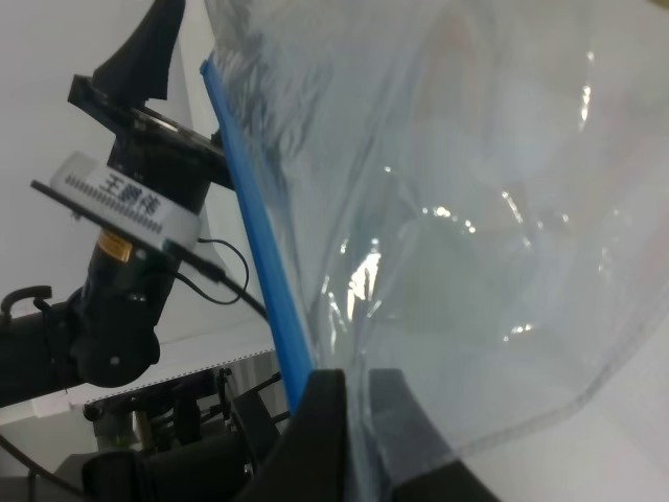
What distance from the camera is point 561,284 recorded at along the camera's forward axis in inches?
10.33

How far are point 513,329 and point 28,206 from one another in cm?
77.1

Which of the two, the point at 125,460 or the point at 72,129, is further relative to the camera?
the point at 72,129

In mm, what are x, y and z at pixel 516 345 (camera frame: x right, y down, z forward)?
(80, 39, 273)

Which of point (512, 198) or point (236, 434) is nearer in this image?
point (512, 198)

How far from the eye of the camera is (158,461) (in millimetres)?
612

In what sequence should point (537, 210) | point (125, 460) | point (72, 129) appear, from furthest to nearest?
point (72, 129) → point (125, 460) → point (537, 210)

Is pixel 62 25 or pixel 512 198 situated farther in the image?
pixel 62 25

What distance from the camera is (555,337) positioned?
26.3 cm

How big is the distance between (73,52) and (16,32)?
2.49 inches

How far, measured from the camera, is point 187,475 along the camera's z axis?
1.983 ft

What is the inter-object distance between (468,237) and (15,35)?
0.659m

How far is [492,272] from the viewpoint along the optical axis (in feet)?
0.921

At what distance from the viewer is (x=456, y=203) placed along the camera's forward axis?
0.294 m

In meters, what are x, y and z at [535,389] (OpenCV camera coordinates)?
(0.085, 0.056, 0.266)

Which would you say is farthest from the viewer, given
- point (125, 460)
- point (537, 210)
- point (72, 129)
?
point (72, 129)

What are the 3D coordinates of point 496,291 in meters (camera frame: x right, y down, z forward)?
(0.072, 0.016, 0.280)

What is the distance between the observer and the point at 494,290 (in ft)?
0.918

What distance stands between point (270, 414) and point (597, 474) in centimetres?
47.0

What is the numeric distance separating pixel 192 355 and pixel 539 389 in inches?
51.57

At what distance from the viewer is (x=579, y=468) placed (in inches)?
9.78

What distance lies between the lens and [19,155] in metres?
0.815

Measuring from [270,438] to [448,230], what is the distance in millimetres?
407
